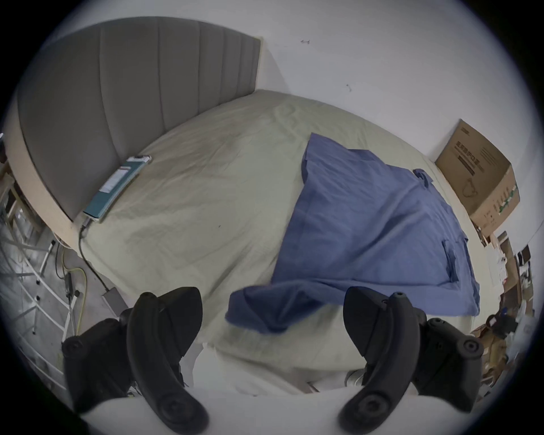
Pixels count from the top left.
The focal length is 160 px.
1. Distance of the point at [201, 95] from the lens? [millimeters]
Roughly 397 mm
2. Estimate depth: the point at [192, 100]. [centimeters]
Roughly 37.3 cm
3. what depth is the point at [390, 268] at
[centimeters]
Roughly 19.5 cm
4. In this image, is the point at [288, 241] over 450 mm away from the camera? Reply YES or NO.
NO
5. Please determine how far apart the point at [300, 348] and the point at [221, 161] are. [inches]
Roughly 12.2 in
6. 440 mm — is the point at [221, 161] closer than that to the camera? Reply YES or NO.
YES
